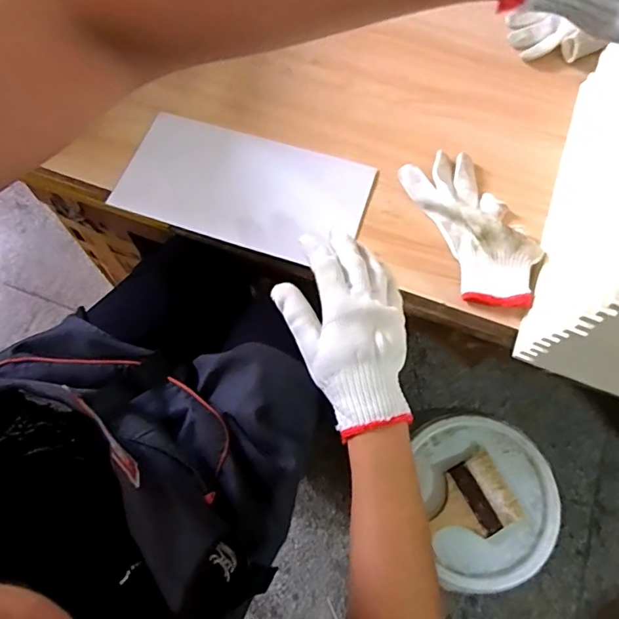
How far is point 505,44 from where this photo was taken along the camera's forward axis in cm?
64.2

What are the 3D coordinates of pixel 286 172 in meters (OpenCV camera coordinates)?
(-0.024, -0.148, 0.553)

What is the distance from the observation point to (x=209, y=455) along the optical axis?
55.1 cm

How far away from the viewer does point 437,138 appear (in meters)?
0.59

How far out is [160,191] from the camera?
0.55 meters

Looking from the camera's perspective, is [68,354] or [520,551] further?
[520,551]

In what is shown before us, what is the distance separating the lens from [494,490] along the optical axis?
29.81 inches

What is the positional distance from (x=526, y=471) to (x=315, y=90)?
24.56 inches

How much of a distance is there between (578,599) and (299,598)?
24.62 inches

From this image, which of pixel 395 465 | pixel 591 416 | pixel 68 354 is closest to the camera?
pixel 395 465

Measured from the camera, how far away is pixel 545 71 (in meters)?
0.63

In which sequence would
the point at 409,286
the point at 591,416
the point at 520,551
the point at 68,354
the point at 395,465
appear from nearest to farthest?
the point at 395,465
the point at 409,286
the point at 68,354
the point at 520,551
the point at 591,416

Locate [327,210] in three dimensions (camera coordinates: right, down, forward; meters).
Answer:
(0.019, -0.105, 0.544)

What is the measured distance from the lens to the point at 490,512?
74.8 centimetres

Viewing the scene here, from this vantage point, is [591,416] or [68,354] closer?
[68,354]

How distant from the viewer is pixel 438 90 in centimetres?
60.9

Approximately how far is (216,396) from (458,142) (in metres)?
0.41

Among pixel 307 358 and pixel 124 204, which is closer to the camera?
pixel 307 358

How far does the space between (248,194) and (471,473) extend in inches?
20.72

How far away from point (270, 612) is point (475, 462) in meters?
0.65

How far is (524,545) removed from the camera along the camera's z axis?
0.75 metres

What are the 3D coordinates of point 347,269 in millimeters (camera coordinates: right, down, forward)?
(32, -35, 441)

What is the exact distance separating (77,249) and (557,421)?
1330 mm
